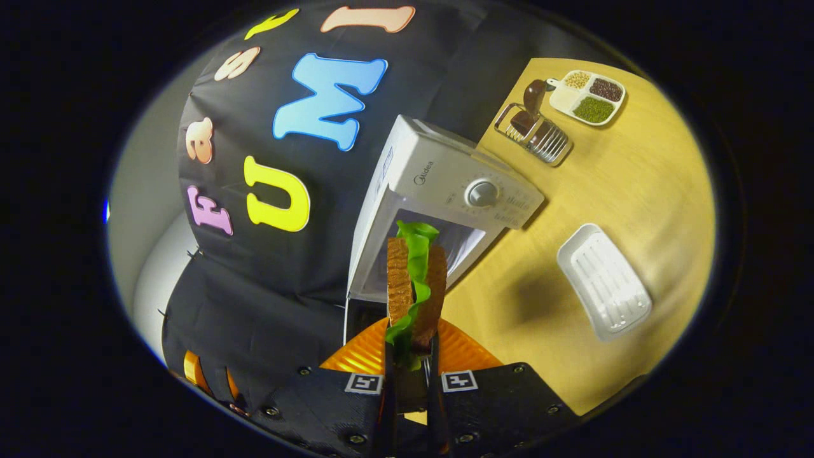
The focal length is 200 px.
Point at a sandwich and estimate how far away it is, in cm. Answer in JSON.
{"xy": [416, 334], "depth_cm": 10.6}
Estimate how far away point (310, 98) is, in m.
0.398
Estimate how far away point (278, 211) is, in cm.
62.4
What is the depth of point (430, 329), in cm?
10.8
